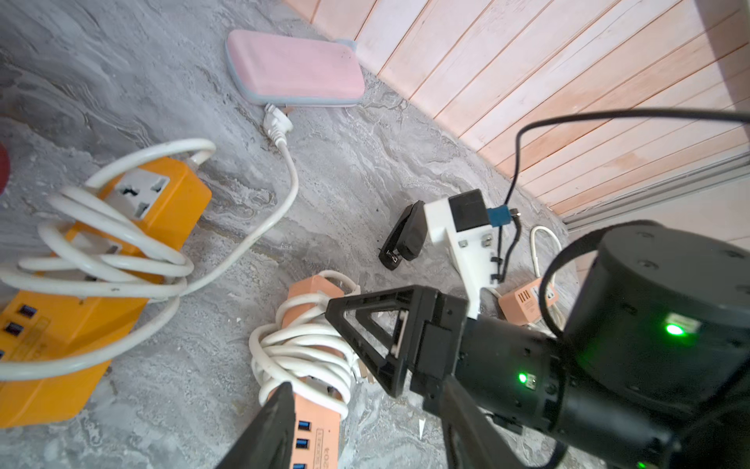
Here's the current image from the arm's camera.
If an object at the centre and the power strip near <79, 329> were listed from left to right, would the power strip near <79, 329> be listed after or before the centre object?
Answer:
before
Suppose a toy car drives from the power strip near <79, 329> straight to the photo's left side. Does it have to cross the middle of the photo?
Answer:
no
